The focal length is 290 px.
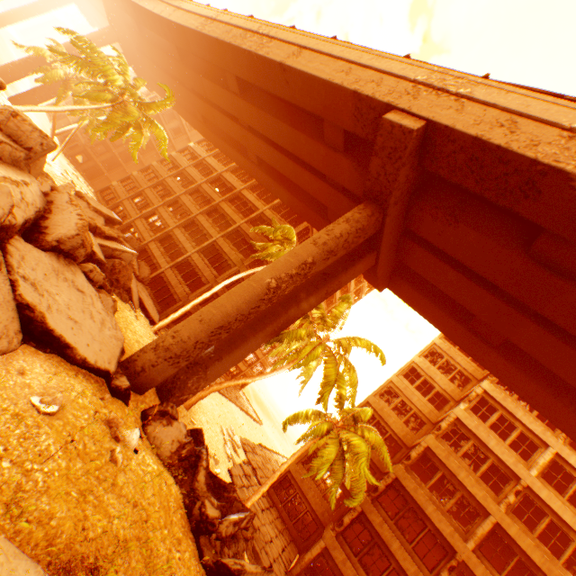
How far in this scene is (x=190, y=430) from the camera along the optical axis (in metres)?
12.3

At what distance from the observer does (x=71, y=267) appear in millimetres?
10047

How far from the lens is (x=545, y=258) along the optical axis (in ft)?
34.8

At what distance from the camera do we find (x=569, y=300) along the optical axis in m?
10.5

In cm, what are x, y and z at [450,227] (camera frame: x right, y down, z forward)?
(734, -275, 1302)

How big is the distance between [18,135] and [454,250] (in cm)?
1718

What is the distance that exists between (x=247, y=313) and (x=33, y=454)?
8041 mm

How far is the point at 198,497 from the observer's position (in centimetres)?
889

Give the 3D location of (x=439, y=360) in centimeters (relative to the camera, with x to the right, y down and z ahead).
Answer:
(1459, 697, 2770)

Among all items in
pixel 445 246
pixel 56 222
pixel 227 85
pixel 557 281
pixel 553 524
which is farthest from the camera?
pixel 227 85

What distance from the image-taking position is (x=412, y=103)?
11625 millimetres

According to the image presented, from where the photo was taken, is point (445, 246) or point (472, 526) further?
point (472, 526)

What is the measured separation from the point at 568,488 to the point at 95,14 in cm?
8081

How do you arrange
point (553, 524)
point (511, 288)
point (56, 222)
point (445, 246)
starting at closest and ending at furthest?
1. point (56, 222)
2. point (511, 288)
3. point (445, 246)
4. point (553, 524)

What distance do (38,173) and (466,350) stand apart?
23.9 metres

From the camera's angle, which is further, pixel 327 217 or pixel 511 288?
pixel 327 217

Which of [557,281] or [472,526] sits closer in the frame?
[557,281]

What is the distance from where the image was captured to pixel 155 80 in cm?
4153

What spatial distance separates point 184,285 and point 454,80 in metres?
24.4

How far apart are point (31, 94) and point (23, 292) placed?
45.9m

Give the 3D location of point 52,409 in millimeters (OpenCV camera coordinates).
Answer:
(-5235, 2693, 6406)

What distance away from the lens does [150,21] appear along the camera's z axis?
28.9 m

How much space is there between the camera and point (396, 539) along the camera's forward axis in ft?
56.6
